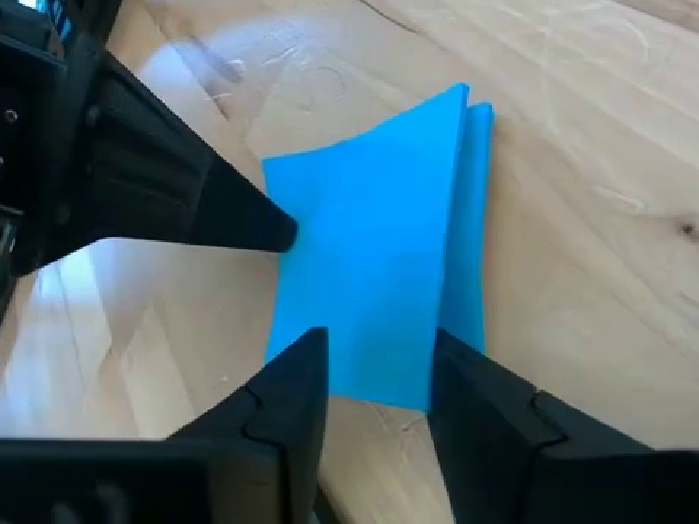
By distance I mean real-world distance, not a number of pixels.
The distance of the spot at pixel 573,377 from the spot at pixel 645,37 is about 2.8 in.
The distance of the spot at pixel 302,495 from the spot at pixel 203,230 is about 3.4 in.
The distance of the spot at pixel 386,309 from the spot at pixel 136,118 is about 3.3 in.
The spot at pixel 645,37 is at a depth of 3.8 in.
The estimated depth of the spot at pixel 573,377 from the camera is 3.8 in.
